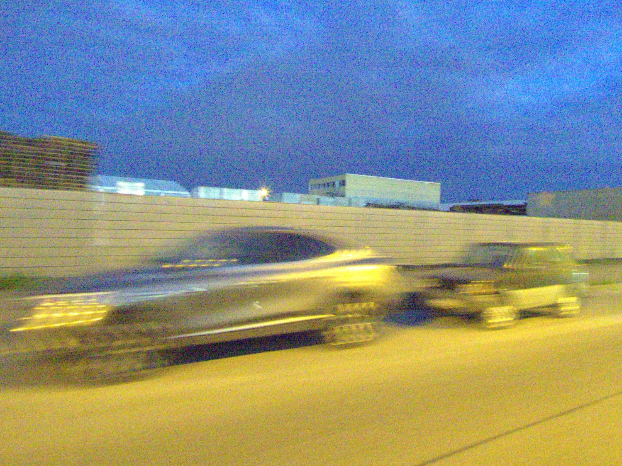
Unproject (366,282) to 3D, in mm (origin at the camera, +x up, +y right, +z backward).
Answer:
(-633, 745, -5384)

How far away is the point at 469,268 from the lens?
22.3ft

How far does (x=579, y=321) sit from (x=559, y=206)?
41.6 m

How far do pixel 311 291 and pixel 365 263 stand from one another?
0.91 meters

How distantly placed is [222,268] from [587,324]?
5.96 metres

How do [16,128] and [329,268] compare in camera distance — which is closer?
[329,268]

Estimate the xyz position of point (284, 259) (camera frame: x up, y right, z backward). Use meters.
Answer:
(-0.31, -0.32, -5.00)

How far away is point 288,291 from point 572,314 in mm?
5751

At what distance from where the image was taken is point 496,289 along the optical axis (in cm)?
670

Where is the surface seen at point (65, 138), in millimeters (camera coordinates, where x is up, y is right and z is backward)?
(3370, -9040, -15786)

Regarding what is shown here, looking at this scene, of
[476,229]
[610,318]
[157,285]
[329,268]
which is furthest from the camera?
[476,229]

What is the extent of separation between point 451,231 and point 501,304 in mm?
8889

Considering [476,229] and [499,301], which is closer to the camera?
[499,301]

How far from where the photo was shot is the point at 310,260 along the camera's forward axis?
5154 mm

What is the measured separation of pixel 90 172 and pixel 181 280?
50.1ft

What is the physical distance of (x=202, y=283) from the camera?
4431 mm

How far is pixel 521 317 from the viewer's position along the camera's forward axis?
7.11 m

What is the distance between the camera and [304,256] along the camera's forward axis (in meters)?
5.07

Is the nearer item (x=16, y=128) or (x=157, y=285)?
(x=157, y=285)

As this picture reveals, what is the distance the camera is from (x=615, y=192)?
37.0 metres

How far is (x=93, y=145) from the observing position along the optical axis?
16.8 metres

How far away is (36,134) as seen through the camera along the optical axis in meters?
16.4

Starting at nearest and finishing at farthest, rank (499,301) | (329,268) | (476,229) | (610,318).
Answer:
1. (329,268)
2. (499,301)
3. (610,318)
4. (476,229)
